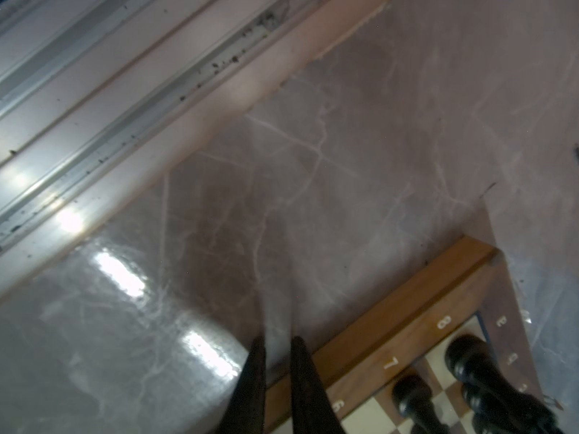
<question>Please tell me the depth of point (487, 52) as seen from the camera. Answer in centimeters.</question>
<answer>about 8.6 cm</answer>
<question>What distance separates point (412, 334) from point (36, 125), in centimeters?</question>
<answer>about 14.6 cm</answer>
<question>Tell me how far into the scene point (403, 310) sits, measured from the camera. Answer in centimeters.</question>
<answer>about 9.8 cm</answer>
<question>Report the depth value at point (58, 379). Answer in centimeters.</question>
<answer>about 8.1 cm</answer>
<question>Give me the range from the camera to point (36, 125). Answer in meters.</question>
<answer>about 0.074 m</answer>
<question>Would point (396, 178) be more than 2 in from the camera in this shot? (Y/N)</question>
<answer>Y</answer>
